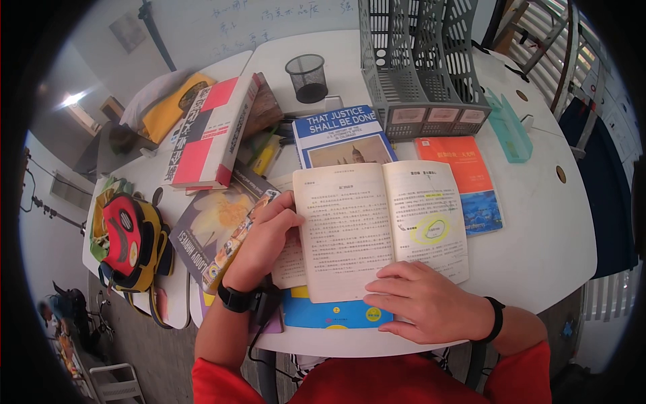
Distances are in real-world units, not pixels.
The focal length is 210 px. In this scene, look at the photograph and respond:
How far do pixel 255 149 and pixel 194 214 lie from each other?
0.198 metres

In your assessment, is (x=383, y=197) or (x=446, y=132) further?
(x=446, y=132)

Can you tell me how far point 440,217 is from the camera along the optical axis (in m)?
0.293

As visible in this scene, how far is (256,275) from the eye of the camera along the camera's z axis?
0.852 ft

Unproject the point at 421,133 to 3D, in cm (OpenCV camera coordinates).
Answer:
(18.2, -15.2, 37.7)

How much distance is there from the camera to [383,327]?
24.3cm

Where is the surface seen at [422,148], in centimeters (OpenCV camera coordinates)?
(17.9, -11.9, 37.4)

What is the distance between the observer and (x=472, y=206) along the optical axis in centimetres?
32.5

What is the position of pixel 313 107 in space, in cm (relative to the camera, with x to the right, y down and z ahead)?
(-4.9, -24.3, 45.9)

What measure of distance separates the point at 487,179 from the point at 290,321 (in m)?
0.456

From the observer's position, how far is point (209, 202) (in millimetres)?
329

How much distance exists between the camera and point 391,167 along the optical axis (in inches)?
12.12

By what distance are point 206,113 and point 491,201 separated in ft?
2.033

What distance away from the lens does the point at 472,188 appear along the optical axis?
332mm

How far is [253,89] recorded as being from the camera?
0.376 metres

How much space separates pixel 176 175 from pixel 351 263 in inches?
14.23

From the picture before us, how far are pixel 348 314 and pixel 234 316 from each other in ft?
0.582

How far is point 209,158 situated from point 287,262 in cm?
22.6

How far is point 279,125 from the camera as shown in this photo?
44.3 centimetres

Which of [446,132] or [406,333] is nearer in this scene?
[406,333]

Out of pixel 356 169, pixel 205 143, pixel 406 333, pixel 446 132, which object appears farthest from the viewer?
pixel 446 132

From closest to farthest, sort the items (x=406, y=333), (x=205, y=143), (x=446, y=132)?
(x=406, y=333) → (x=205, y=143) → (x=446, y=132)

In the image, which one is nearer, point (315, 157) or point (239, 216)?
point (239, 216)
